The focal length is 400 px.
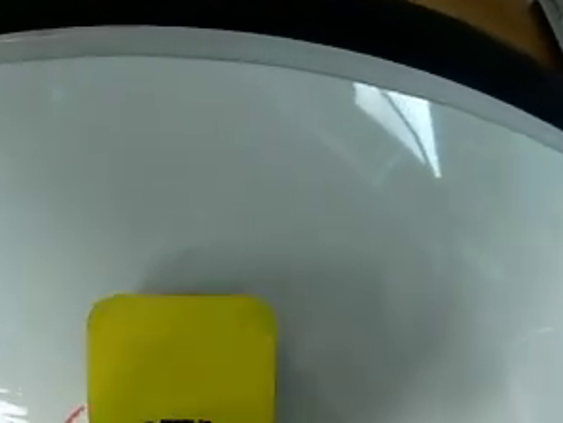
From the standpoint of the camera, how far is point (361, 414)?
0.135 m

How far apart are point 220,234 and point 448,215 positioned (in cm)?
9.9

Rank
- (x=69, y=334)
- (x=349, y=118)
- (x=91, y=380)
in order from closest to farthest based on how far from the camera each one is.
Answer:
(x=91, y=380), (x=69, y=334), (x=349, y=118)

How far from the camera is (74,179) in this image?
0.409ft

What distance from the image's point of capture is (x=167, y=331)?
86 millimetres

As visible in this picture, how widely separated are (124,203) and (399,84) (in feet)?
0.427

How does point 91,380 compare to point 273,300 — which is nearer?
point 91,380

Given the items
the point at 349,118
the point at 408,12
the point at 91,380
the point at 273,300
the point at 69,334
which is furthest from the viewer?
the point at 408,12

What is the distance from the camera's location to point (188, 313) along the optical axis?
0.290 ft

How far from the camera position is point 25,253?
114 millimetres

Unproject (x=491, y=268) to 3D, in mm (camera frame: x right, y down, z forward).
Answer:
(100, 21, 167)

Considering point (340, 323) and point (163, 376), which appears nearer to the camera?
point (163, 376)

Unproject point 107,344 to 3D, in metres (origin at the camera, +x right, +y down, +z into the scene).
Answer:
(-0.039, 0.030, 0.081)

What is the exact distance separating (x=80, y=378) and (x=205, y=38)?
0.451 feet

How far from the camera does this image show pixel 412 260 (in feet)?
0.506

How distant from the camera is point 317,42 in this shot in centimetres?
16.8

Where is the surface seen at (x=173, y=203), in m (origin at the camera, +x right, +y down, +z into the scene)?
(-0.036, -0.003, 0.132)

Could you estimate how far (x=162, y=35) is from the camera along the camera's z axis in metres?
0.147

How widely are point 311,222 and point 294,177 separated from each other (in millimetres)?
18

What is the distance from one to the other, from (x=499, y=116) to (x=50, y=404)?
24.5 centimetres

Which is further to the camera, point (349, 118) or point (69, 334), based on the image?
point (349, 118)

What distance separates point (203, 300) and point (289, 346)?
54 mm

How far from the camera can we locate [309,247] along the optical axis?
0.143m
